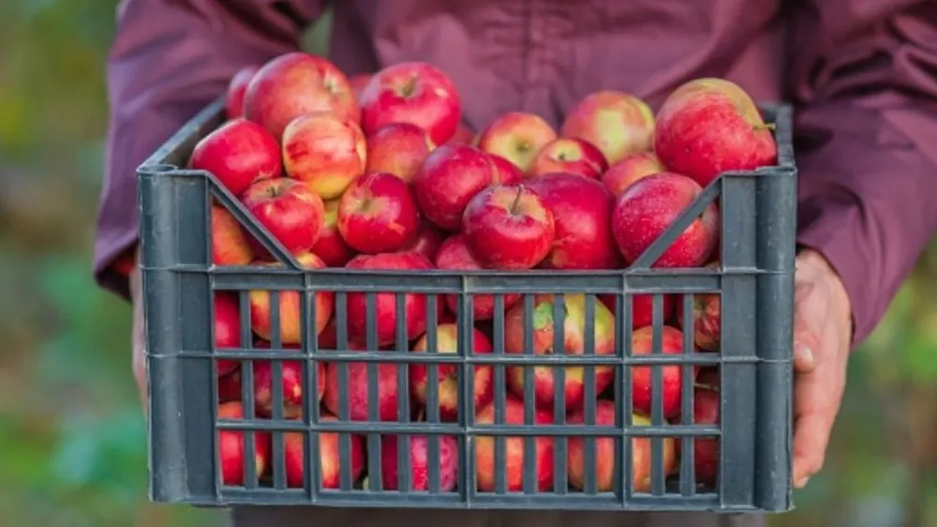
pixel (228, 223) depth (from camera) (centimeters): 144.8
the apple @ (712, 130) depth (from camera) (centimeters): 151.1
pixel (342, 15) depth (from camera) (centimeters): 185.0
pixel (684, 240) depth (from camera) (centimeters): 140.7
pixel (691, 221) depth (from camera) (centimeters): 139.3
